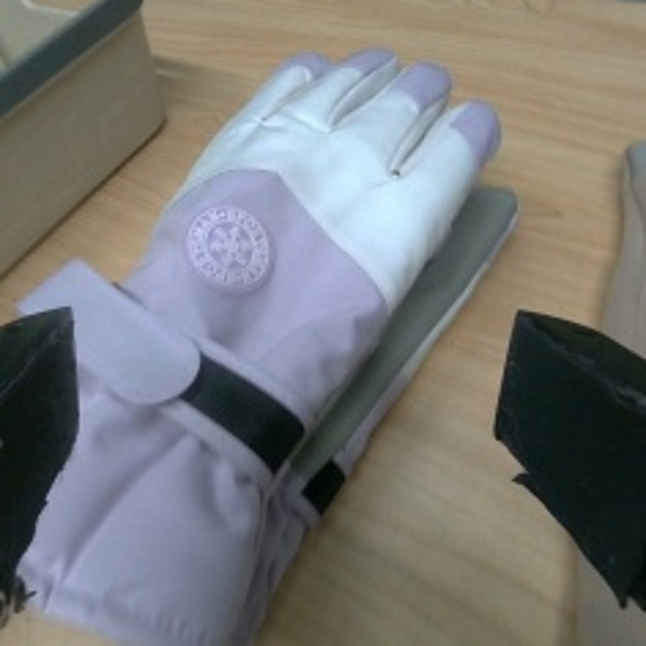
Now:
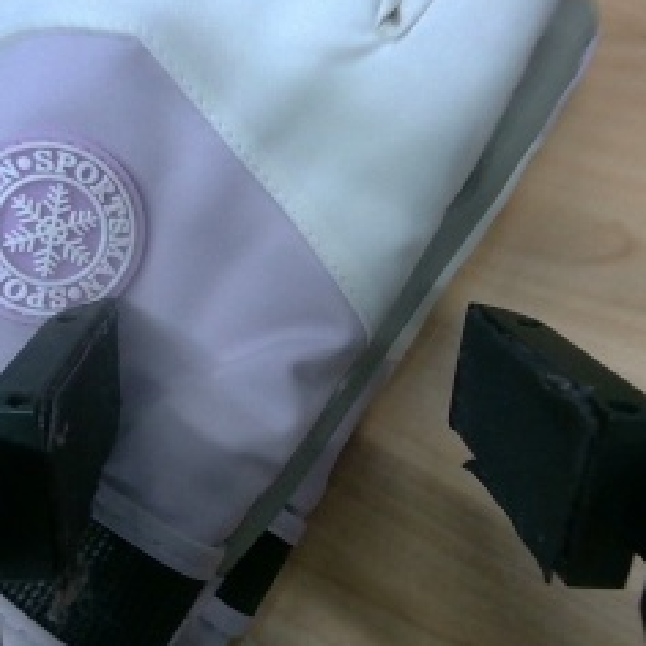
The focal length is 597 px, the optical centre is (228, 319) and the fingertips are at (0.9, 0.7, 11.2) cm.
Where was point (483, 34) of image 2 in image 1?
[438, 179]
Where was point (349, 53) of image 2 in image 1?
[375, 185]
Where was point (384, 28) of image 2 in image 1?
[392, 176]
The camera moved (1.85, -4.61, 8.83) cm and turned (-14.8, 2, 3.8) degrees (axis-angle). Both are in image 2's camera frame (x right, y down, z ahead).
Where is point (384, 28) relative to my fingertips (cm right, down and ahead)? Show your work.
Same point in image 1: (392, 176)
Lens distortion: too large to triangulate
Estimated depth ≈ 10.7 cm
Right of the camera = (x − centre x) × depth ÷ focal length = (384 − 228) × 10.7 ÷ 597 = 2.8 cm
Down from the camera = (y − centre y) × depth ÷ focal length = (28 − 319) × 10.7 ÷ 597 = -5.2 cm
Offset = (right, down, depth) − fingertips = (2.8, -5.2, 10.7) − (0.9, 0.7, 11.2) = (1.9, -5.9, -0.5) cm
Between the fingers? no
